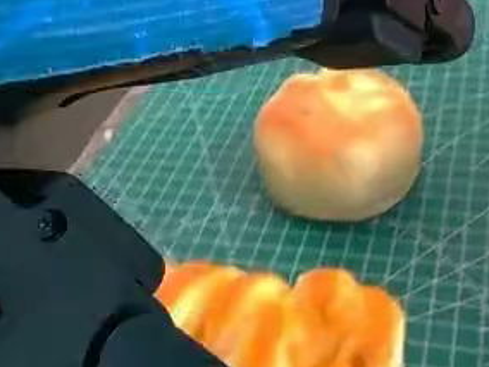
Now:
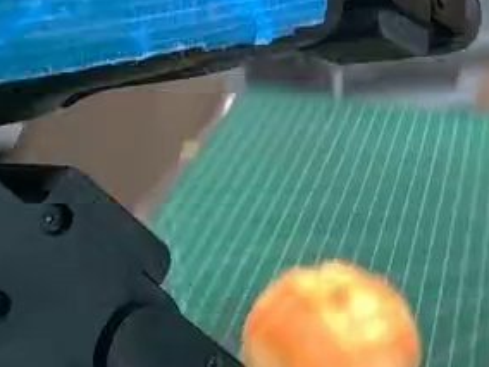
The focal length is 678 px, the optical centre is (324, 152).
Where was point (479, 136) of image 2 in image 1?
out of view
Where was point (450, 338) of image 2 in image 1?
[453, 131]
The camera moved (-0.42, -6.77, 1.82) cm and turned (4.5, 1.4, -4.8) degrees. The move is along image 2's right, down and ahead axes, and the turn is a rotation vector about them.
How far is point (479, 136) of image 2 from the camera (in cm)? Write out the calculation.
Same point in image 1: out of view, so can't triangulate
Depth ≈ 46.0 cm
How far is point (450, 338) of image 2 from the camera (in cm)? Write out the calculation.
Same point in image 1: (453, 131)
Lens distortion: small
With the camera's turn undone = (453, 131) rotated by (-4.5, -1.4, 4.8) degrees = (435, 194)
Shift in y = 194 - 338 = -144 px
Pixels from centre = 194 - 152 = 42 px
Depth = (focal length × move down - pixels from centre × move ahead) / shift = (678 × (-6.77) - 42 × 1.82) / (-144) = (-4590.06 - 76.44) / (-144) = -4666.5 / (-144) = 32.4 cm
